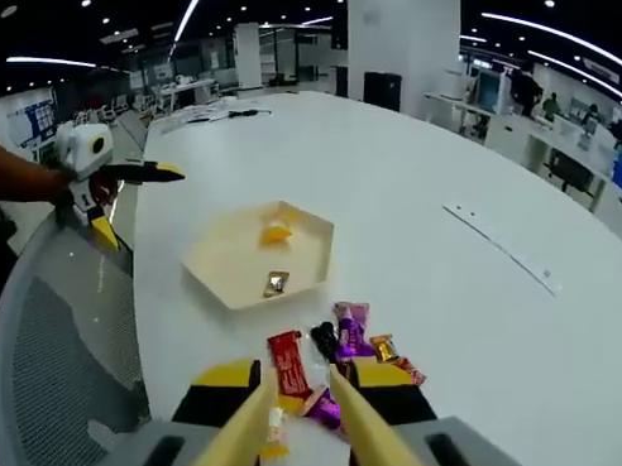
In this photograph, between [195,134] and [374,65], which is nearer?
[195,134]

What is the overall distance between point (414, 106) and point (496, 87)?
3.569 ft

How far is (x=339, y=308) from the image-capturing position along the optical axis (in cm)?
30.2

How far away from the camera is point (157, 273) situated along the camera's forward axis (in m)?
0.36

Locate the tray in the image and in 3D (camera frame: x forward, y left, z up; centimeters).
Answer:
(237, 274), at (35.5, 10.2, -5.7)

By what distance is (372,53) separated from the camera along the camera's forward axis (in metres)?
2.61

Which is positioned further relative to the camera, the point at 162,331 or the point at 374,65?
the point at 374,65

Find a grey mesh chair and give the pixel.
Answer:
(51,368)

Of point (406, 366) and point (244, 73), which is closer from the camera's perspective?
point (406, 366)

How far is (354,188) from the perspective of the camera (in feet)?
1.82

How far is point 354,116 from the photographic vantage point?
1.10 meters

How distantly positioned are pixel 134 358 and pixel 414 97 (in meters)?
3.15

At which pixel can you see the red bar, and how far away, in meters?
[286,365], 0.242 meters

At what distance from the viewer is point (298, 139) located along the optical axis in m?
0.82

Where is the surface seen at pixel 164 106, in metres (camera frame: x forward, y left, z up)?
(4.418, 2.954, 2.629)

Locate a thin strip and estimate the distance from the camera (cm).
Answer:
(500, 245), 40.1 cm

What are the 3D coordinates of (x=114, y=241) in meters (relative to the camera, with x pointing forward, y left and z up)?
(0.247, 0.227, -0.007)

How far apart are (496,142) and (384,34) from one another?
68.68 inches

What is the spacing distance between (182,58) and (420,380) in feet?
22.48

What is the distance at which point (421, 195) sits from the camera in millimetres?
538

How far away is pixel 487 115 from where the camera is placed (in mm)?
1782
